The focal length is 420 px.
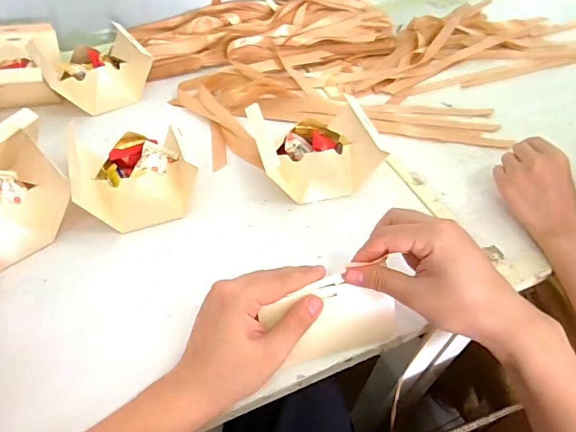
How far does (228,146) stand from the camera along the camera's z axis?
594 mm

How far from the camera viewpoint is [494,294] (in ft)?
1.092

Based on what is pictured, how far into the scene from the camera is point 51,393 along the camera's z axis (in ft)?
1.242

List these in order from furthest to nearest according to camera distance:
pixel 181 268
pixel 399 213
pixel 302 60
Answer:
1. pixel 302 60
2. pixel 181 268
3. pixel 399 213

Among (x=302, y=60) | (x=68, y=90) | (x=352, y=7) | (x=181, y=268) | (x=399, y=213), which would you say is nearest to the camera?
(x=399, y=213)

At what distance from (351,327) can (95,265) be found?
0.927ft

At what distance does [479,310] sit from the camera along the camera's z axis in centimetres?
32.6

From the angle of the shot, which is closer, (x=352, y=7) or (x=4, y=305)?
(x=4, y=305)

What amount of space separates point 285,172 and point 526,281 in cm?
30.2

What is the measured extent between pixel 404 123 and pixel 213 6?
0.419 meters

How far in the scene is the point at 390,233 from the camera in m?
0.367

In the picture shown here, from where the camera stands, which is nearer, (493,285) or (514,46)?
(493,285)

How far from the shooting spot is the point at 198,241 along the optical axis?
486 mm

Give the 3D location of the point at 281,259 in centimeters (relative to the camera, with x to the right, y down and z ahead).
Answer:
(-0.7, 5.0, 47.8)

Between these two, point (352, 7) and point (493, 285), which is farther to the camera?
point (352, 7)

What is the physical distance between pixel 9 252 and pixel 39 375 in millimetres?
140

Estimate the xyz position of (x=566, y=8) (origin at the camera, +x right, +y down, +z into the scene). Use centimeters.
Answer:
(60.7, -45.3, 91.5)

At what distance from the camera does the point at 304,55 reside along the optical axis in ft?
2.440

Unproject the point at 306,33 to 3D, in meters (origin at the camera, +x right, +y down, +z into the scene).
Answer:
(0.033, -0.331, 0.763)

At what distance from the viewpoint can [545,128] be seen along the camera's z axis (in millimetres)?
639

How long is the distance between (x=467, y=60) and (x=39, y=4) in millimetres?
742

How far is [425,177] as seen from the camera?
1.848 feet

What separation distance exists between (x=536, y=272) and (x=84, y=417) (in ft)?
1.586
